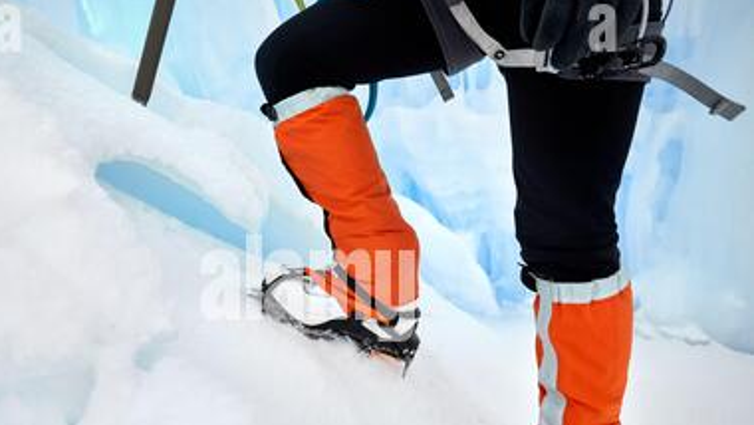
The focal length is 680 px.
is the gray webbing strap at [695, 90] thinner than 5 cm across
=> Yes.
